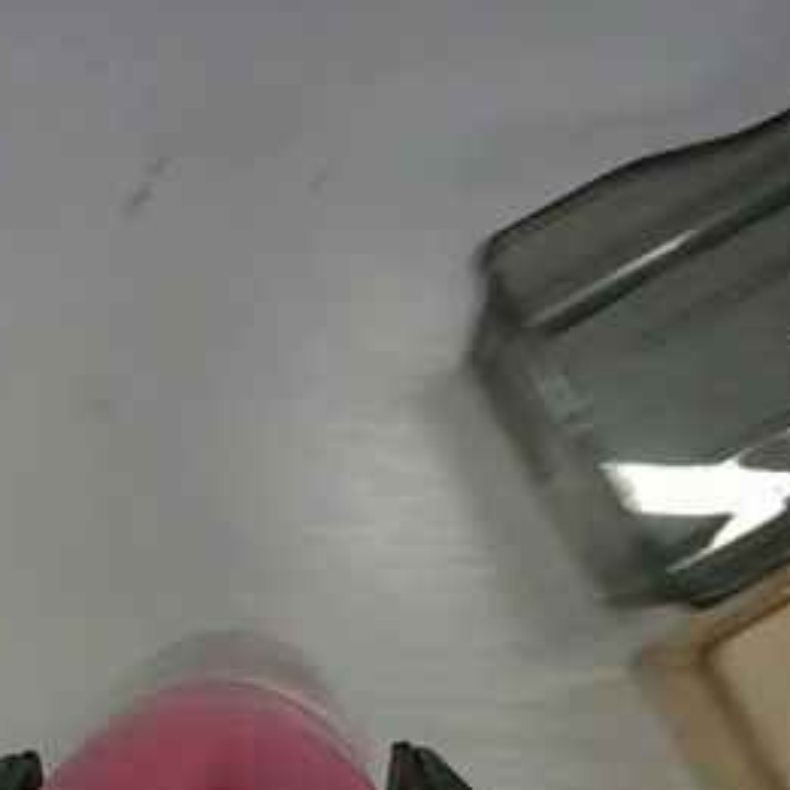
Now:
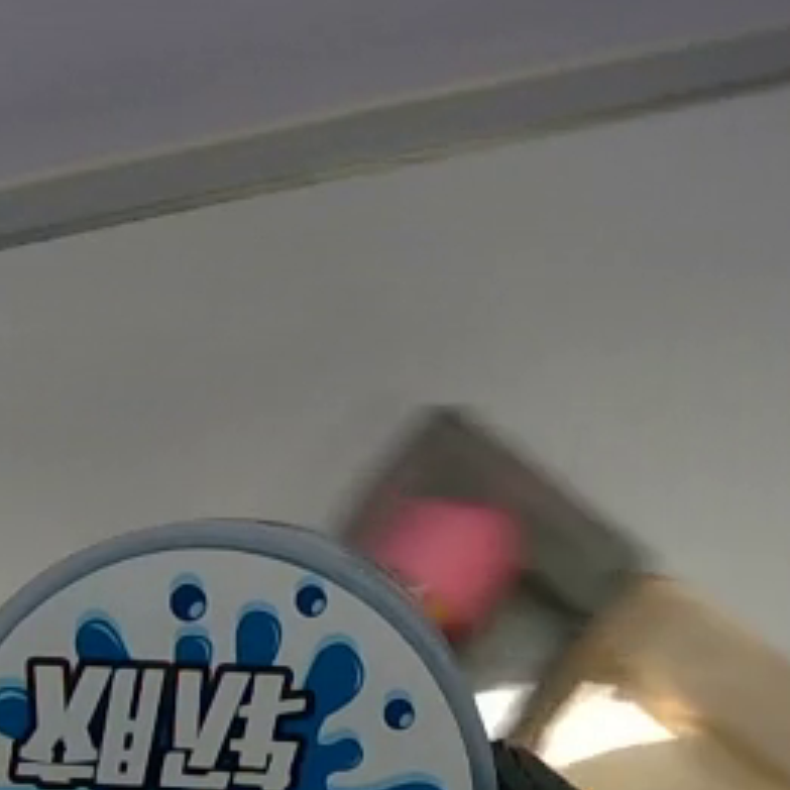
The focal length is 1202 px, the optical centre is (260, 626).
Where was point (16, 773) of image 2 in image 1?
moved
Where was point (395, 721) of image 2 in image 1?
moved
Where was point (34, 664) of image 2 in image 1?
moved
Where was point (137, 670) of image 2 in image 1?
moved
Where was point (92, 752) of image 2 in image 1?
moved
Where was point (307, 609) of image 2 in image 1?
moved
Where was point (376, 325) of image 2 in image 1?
out of view
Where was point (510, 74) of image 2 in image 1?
out of view
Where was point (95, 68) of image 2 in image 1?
out of view
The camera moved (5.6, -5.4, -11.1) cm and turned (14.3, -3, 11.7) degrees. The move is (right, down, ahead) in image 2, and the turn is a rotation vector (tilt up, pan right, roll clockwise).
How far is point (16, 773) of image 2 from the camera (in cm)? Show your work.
Match in image 1: it moved, so can't triangulate
Estimated depth ≈ 12.9 cm
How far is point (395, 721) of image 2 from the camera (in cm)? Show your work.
Match in image 1: it moved, so can't triangulate
Estimated depth ≈ 12.6 cm
